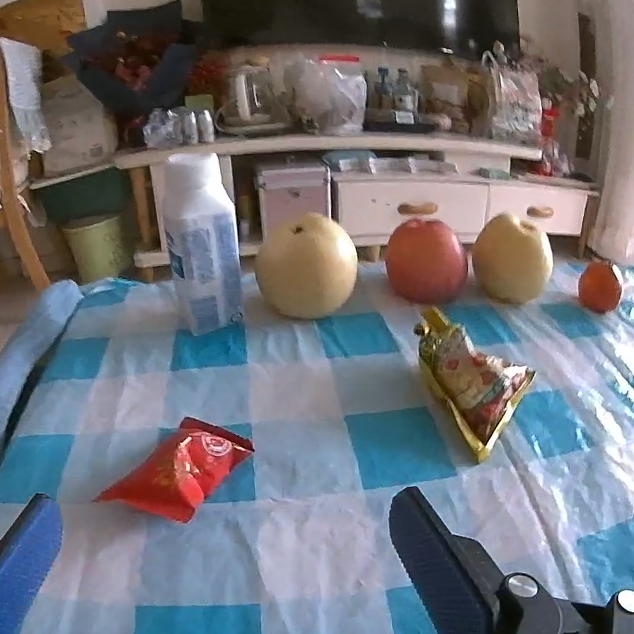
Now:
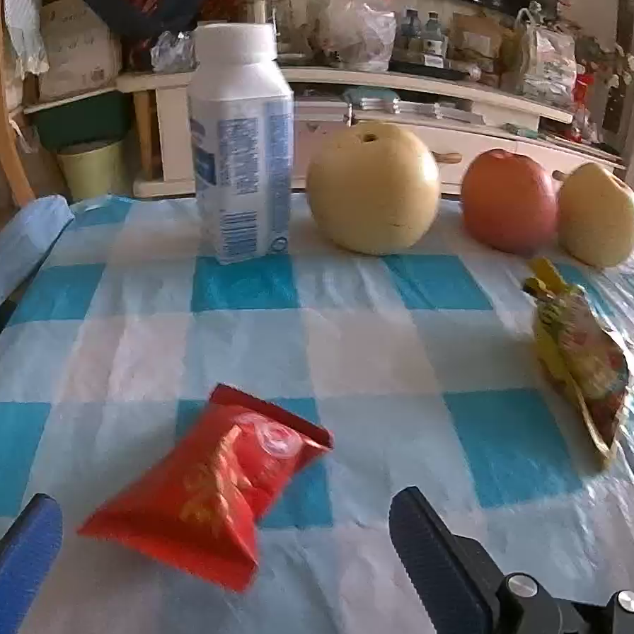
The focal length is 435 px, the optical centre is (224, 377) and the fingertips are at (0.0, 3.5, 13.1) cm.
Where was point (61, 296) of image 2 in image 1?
[78, 361]
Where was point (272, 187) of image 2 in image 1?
[226, 276]
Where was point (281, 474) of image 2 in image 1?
[219, 466]
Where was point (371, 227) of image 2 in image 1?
[303, 298]
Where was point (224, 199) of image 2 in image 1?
[191, 288]
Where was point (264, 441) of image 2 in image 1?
[206, 445]
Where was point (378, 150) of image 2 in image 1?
[303, 240]
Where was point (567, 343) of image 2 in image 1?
[442, 369]
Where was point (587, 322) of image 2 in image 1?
[459, 351]
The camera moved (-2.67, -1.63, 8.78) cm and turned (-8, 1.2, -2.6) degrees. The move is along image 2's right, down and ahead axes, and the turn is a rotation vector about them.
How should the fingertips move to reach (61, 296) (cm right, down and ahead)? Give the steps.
In image 1: (78, 361)
Lens distortion: small
Corrected for the turn = (78, 361) rotated by (8, -1.2, 2.6) degrees = (68, 292)
Shift in x = 68 - 61 = 7 px, too small to triangulate
Estimated depth ≈ 23.6 cm
Right of the camera ≈ -9.5 cm
Down from the camera ≈ -4.7 cm
Offset = (right, down, depth) - fingertips = (-9.5, -4.7, 23.6) - (0.0, 3.5, 13.1) = (-9.5, -8.2, 10.5) cm
Would the fingertips close on that exact spot? no
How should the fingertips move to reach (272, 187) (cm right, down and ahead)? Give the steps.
In image 1: (226, 276)
Lens distortion: too large to triangulate
Estimated depth ≈ 21.5 cm
Right of the camera ≈ 2.5 cm
Down from the camera ≈ -10.1 cm
Offset = (right, down, depth) - fingertips = (2.5, -10.1, 21.5) - (0.0, 3.5, 13.1) = (2.5, -13.6, 8.4) cm
Would the fingertips close on that exact spot? no
